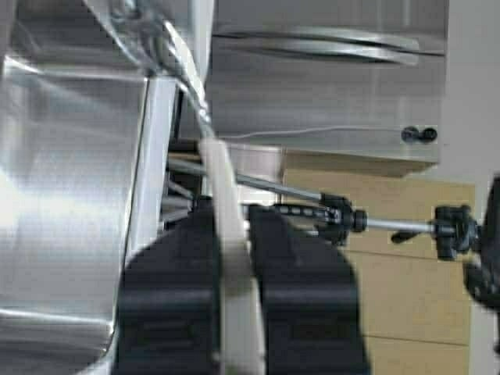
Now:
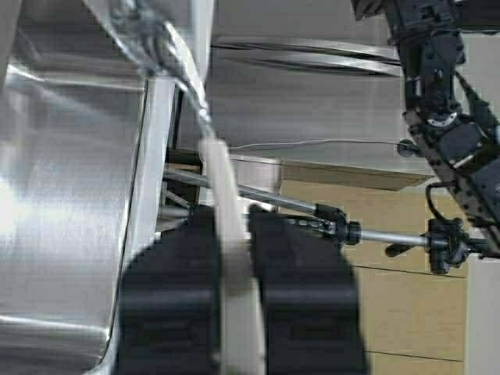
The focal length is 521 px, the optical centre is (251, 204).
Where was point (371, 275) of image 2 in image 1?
[377, 262]
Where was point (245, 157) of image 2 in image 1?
[247, 146]
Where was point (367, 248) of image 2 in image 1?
[373, 235]
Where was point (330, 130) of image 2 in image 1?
[333, 118]
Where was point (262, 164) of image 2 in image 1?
[264, 152]
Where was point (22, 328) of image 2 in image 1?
[26, 322]
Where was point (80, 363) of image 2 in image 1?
[85, 356]
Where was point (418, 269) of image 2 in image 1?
[424, 257]
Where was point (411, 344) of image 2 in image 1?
[415, 331]
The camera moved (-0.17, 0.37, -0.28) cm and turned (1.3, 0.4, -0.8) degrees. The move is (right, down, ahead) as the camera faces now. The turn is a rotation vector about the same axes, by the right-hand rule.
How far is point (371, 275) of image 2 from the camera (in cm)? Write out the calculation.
In image 1: (377, 262)
Lens distortion: small
With the camera's turn undone = (377, 262) rotated by (-1.3, -0.4, 0.8) degrees = (373, 276)
Shift in x = 373 - 371 = 2 px, too small to triangulate
Depth by eye ≈ 212.7 cm
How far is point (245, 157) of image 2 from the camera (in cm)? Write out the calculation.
In image 1: (247, 146)
Lens distortion: small
With the camera's turn undone = (247, 146) rotated by (-1.3, -0.4, 0.8) degrees = (244, 158)
Shift in x = 244 - 245 = -1 px, too small to triangulate
Depth by eye ≈ 183.9 cm
